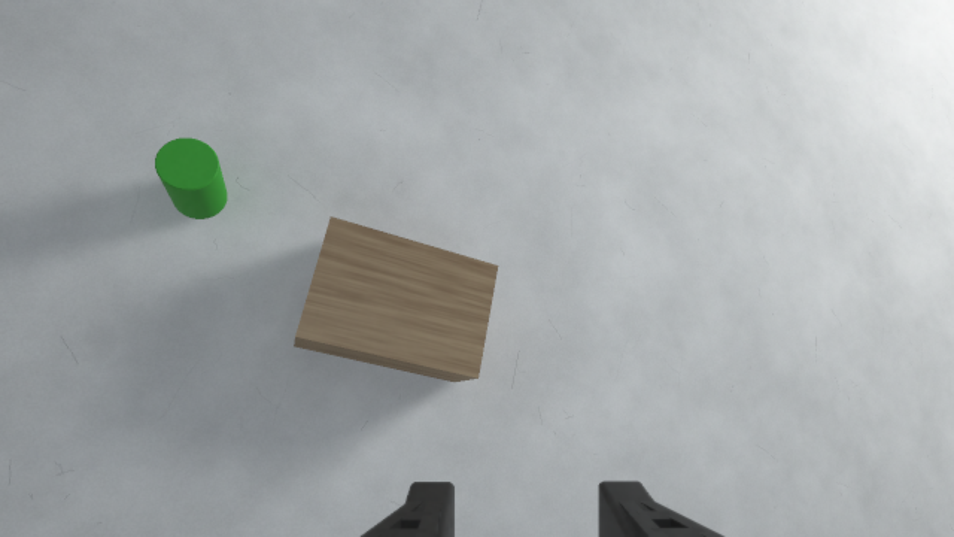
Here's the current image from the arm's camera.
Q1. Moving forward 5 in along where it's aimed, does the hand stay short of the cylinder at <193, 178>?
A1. No.

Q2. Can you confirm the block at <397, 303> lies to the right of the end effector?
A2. No.

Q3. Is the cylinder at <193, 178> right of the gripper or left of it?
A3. From the hand's current position, the cylinder at <193, 178> is to the left.

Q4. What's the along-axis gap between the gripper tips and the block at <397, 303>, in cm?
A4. Ignoring sideways offset, the block at <397, 303> is ahead of the fingertips along the gripper's pointing direction by 9.3 cm.

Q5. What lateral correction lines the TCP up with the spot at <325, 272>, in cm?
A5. The left-right offset of the spot at <325, 272> with respect to the end effector is 7.3 cm left.

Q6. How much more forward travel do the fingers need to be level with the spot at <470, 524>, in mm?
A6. Ignoring sideways offset, the spot at <470, 524> is ahead of the fingertips along the gripper's pointing direction by 114 mm.

